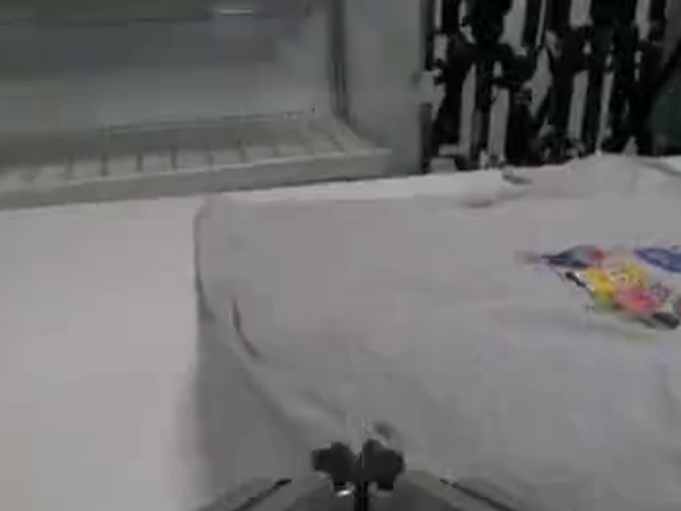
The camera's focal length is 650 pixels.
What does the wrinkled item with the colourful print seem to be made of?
Soft fabric
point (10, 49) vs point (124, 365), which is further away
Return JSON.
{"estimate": "point (10, 49)"}
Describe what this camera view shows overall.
A pale grey piece of fabric, which looks like a shirt with a colourful print, lies on a white surface. The dark tips of a gripper are at the bottom edge. Behind the surface are a pale ledge with slats or grooves and a black-and-white patterned area.
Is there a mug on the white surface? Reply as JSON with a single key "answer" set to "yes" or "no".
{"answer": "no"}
